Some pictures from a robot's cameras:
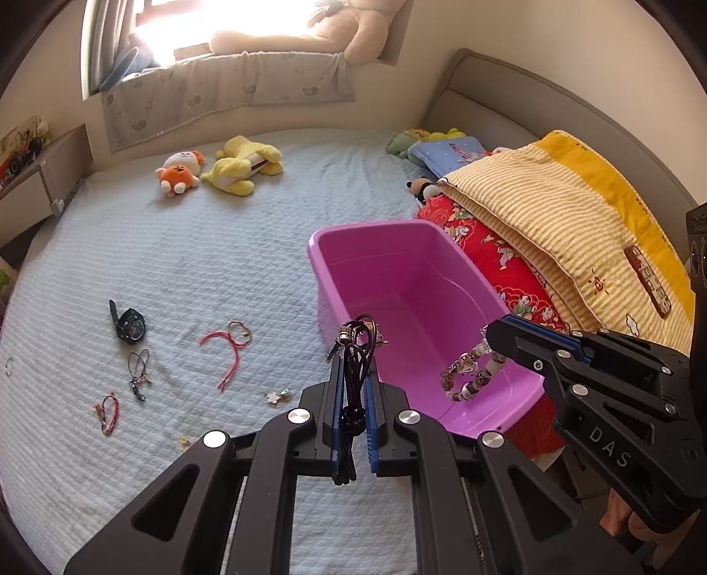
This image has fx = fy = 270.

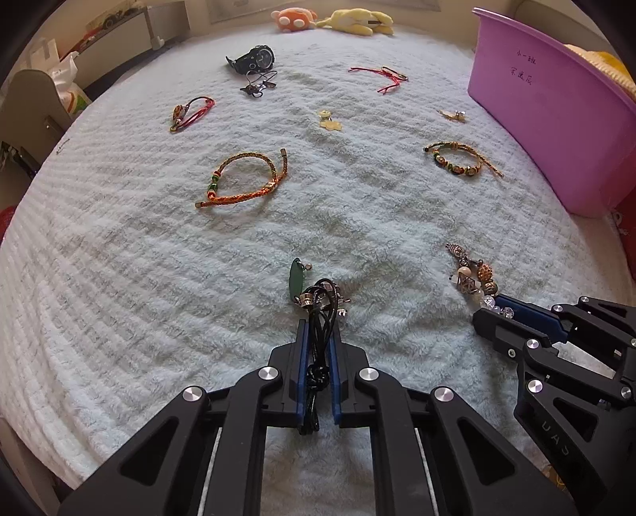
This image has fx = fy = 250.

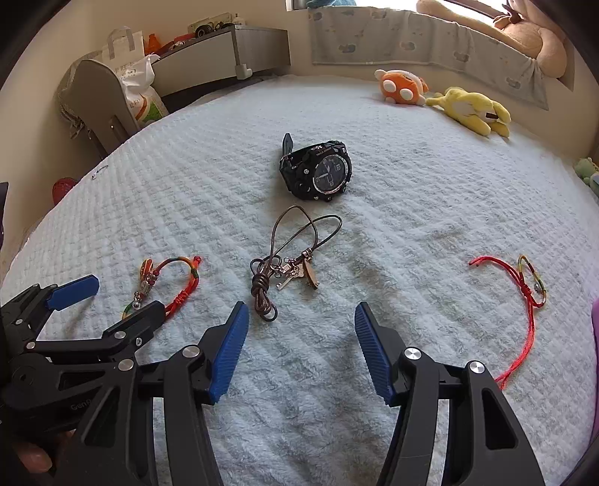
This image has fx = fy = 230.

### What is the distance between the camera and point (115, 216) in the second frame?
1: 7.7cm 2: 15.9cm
2

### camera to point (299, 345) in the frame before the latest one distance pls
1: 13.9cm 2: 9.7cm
2

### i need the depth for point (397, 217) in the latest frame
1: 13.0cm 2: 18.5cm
2

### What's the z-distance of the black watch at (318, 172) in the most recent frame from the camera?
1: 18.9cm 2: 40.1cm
1

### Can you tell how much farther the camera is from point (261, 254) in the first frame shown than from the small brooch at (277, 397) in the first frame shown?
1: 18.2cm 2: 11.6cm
1

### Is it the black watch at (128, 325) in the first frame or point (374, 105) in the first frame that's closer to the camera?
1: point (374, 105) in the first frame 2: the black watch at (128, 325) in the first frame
2

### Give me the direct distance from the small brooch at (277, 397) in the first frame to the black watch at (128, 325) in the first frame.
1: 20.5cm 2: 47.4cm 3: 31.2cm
3

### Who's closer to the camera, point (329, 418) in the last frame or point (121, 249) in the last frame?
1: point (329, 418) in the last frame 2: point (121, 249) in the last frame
1

